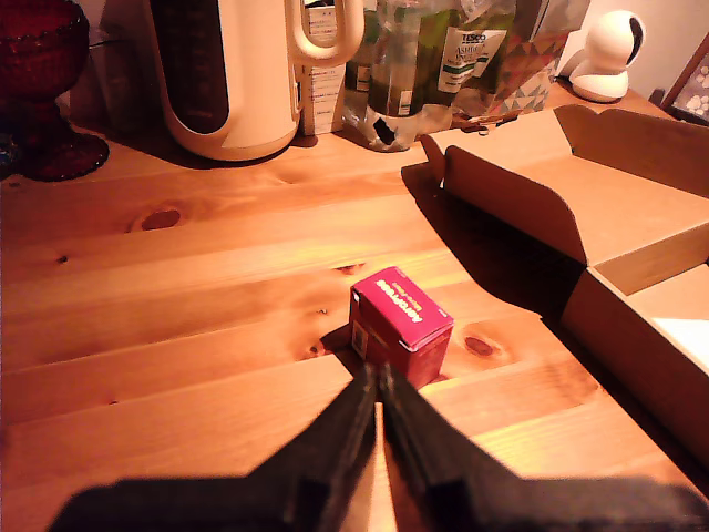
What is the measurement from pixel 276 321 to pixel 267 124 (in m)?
0.227

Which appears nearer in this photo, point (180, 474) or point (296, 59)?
point (180, 474)

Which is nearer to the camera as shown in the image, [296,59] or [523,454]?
[523,454]

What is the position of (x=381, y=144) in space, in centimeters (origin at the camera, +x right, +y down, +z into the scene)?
(2.8, -14.6, 58.1)

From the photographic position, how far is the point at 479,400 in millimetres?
354

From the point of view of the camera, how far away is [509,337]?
15.63 inches

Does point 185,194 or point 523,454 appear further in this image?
point 185,194

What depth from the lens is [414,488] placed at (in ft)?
0.262

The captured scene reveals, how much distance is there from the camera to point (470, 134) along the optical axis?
0.552 meters

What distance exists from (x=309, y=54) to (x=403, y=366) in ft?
1.054

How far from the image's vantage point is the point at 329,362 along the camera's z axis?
14.53 inches

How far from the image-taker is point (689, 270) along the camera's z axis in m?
0.464

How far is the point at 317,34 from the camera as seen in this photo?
48.4 cm

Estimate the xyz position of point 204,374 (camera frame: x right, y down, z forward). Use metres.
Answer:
(-0.109, 0.074, 0.357)

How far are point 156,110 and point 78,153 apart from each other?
11.4 cm

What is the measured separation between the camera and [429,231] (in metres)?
0.486

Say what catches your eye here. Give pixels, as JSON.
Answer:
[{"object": "box", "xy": [515, 194]}, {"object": "carton", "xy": [399, 321]}]

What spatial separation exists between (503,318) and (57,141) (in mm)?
468
